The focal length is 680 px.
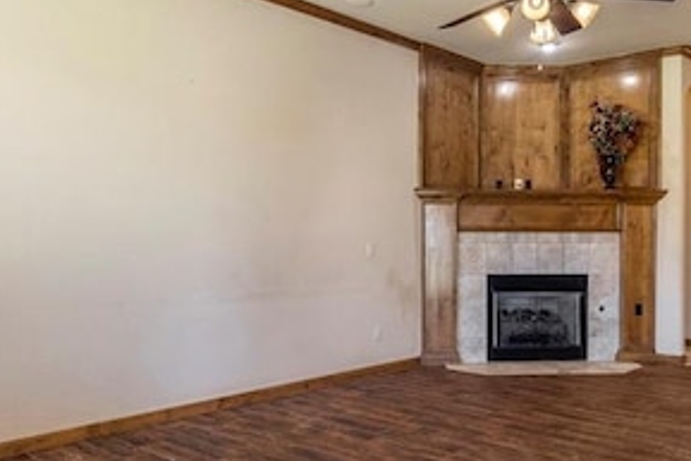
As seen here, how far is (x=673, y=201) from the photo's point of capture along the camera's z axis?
666cm

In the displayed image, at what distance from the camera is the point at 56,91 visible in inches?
166

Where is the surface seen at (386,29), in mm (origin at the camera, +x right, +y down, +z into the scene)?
(399, -1838, 6261)

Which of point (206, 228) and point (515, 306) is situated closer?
point (206, 228)

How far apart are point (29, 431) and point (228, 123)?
7.83 feet

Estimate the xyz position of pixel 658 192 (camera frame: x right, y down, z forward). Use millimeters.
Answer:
(3137, -378, 6545)

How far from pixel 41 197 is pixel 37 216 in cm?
12

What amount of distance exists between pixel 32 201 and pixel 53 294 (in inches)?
22.1

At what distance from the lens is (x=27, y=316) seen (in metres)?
4.10

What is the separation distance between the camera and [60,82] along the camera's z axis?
4.24 metres

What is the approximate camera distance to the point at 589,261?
266 inches

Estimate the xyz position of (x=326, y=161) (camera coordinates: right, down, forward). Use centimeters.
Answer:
(-14, -58, 579)

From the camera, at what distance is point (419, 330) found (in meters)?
6.65

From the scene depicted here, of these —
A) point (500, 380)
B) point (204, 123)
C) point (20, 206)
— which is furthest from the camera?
point (500, 380)

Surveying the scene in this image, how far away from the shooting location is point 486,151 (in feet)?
24.6

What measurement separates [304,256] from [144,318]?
1450 mm

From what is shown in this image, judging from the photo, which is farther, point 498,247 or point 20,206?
point 498,247

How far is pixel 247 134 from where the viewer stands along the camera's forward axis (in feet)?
17.1

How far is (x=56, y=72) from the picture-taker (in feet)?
13.9

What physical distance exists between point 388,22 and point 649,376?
395cm

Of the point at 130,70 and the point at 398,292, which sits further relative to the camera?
the point at 398,292

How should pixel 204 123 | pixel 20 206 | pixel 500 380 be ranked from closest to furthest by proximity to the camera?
pixel 20 206 < pixel 204 123 < pixel 500 380

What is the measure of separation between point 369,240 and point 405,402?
161cm
